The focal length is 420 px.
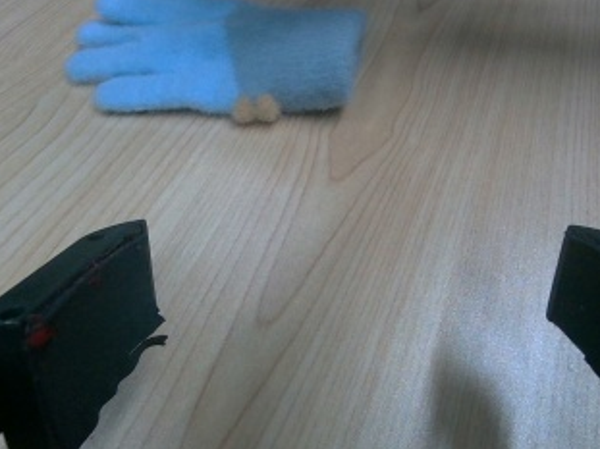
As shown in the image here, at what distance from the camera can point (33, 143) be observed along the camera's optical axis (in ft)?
0.540

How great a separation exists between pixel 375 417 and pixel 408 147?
0.099 metres

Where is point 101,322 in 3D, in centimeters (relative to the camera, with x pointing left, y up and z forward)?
(3.5, -1.7, 7.4)

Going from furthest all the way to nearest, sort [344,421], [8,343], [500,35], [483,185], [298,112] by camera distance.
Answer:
[500,35] → [298,112] → [483,185] → [344,421] → [8,343]

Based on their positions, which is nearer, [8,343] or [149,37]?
[8,343]

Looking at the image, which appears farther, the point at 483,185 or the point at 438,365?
the point at 483,185

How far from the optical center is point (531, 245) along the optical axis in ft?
0.440

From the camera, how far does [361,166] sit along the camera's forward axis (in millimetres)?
155

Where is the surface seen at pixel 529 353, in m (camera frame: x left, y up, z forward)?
(-0.064, -0.036, 0.114)

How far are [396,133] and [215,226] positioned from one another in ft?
0.261

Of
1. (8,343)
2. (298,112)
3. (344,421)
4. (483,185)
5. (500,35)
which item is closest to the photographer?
(8,343)

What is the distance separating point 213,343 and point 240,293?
1.7 centimetres

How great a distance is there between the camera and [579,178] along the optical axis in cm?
15.0

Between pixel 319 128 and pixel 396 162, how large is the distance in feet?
0.112

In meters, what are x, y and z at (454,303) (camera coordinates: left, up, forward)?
(-0.046, -0.024, 0.123)

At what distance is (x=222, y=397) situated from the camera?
0.358 feet

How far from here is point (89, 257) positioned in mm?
74

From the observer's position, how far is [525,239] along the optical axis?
0.135 meters

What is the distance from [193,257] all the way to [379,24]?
0.509ft

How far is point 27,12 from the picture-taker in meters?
0.221

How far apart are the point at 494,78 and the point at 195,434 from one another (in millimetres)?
183

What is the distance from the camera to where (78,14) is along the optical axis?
21.9 centimetres

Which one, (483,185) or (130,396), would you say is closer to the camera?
(130,396)
